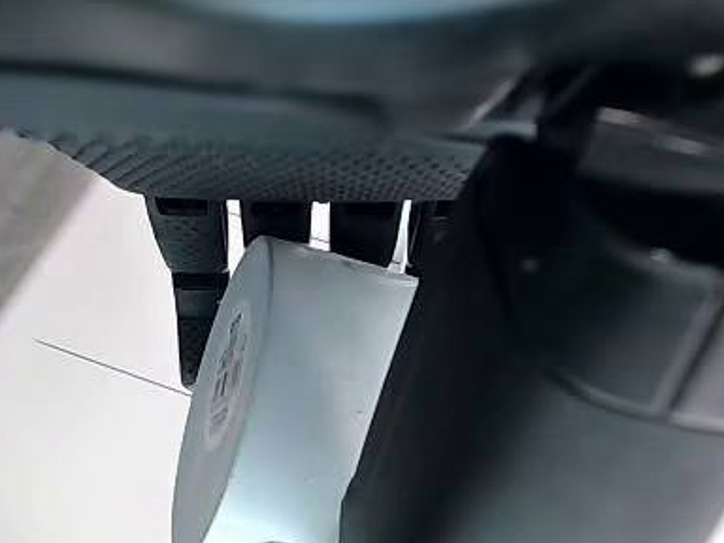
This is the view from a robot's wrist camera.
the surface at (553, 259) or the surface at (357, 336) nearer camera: The surface at (553, 259)
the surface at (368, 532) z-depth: 2.3 inches
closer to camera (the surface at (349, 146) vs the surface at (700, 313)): The surface at (700, 313)
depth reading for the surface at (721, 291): 1.6 inches
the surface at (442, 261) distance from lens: 2.1 inches
